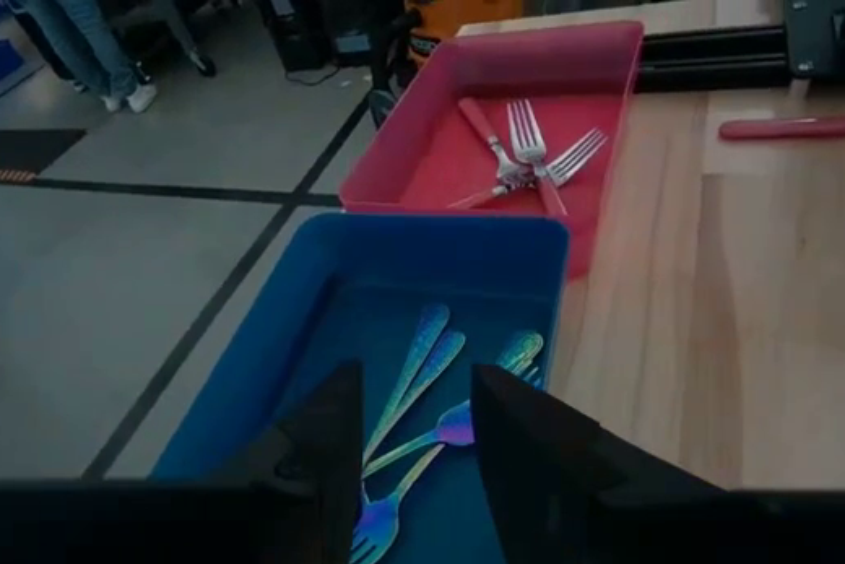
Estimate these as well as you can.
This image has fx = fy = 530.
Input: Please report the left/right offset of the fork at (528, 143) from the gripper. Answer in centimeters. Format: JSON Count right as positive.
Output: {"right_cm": 11.8}
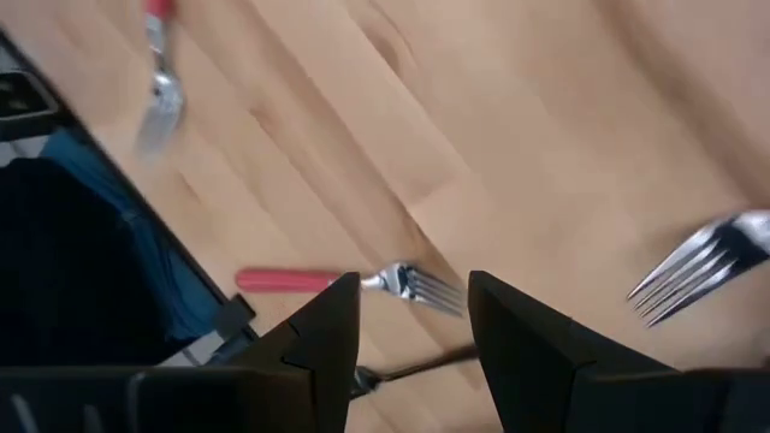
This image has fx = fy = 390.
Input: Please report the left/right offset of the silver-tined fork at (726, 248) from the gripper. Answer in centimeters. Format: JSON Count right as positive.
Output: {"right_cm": 13.9}
